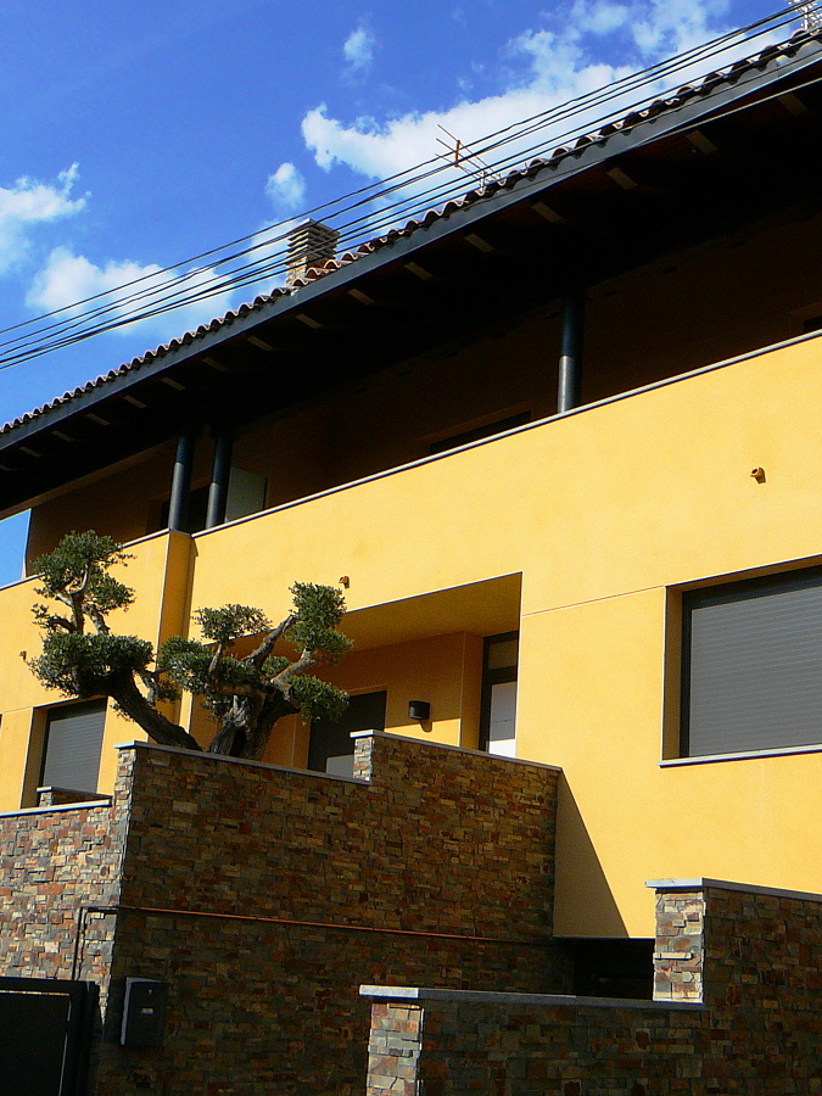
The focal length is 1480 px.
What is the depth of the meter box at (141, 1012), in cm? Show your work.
Edge pixels: (147, 979), (141, 1045)
Actual size ≈ 40.6 cm
Size in the image = √((147 − 141)² + (1045 − 979)²) = 66 px
Distance = focal length × actual size ÷ size in the image = 1480 × 40.6 ÷ 66 = 910.4 cm
